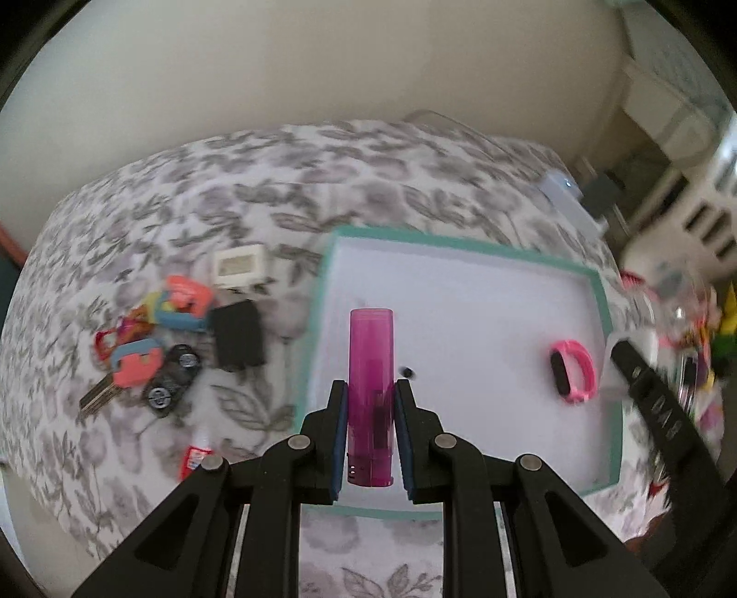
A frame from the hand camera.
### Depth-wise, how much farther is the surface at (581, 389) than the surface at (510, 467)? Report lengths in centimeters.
14.5 cm

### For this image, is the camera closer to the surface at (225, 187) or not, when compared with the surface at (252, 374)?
No

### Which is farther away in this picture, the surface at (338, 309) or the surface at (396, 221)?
The surface at (396, 221)

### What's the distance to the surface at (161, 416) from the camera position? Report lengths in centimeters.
18.9 cm

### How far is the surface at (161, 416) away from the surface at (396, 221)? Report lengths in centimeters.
30.3 cm

